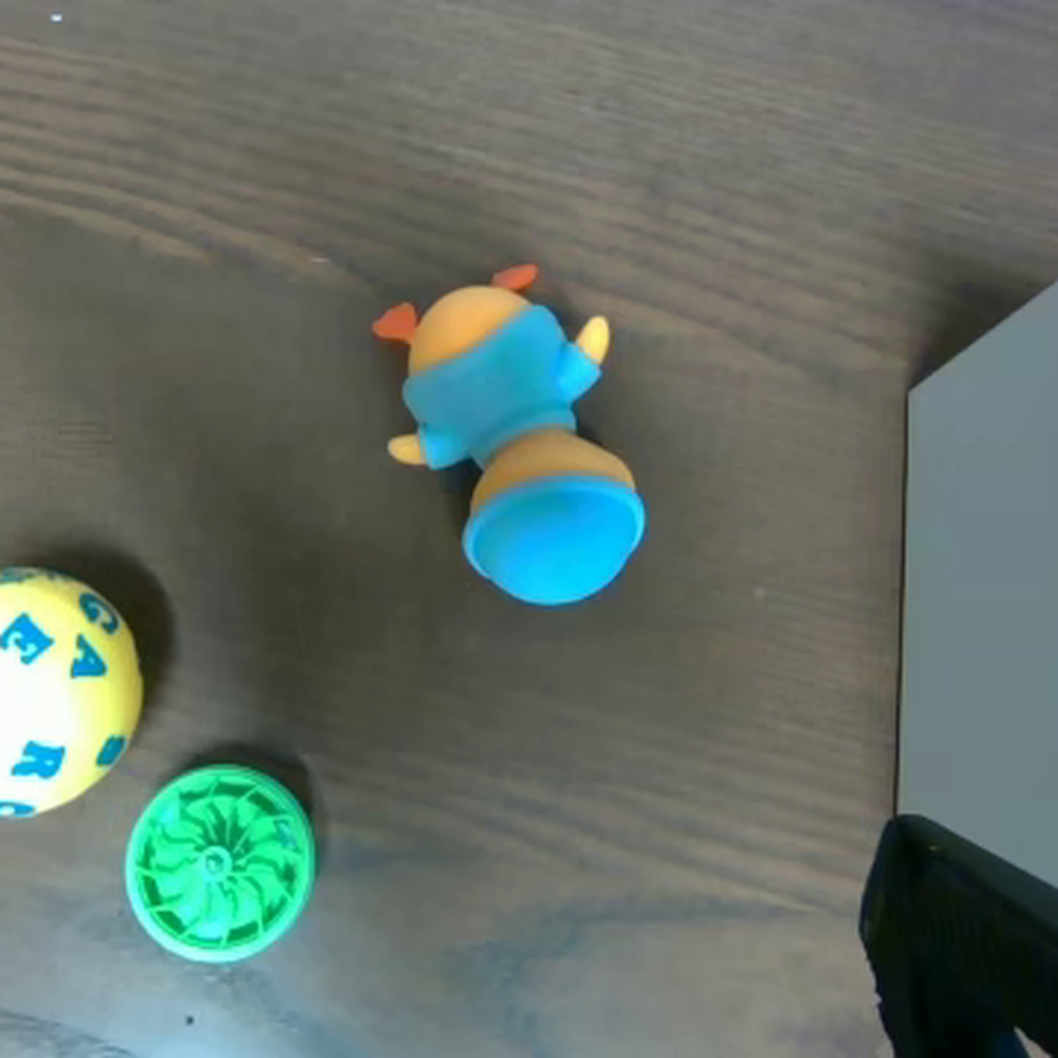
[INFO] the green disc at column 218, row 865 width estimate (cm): 5.0
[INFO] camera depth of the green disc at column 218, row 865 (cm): 25.9
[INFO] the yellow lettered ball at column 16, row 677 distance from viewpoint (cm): 23.5
